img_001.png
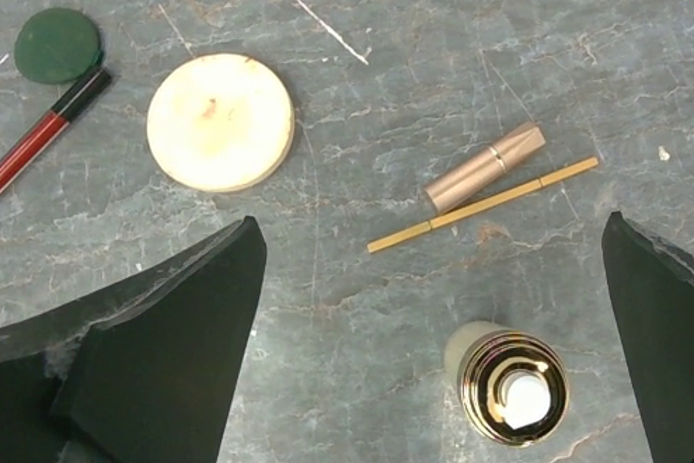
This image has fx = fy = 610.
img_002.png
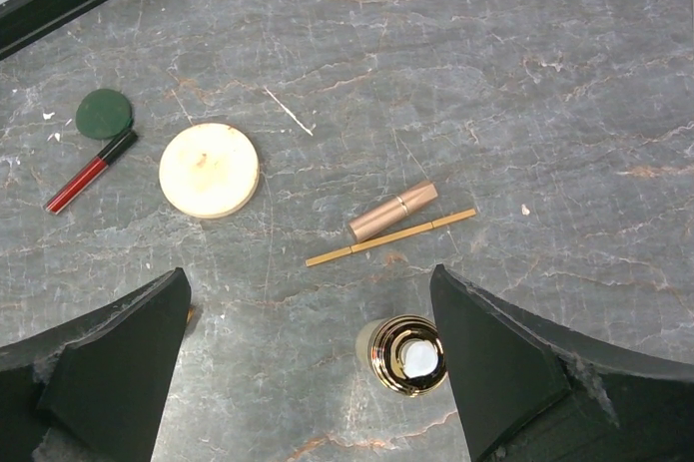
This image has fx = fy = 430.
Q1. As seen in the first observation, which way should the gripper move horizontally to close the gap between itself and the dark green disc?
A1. left

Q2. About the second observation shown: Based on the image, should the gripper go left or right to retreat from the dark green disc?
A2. right

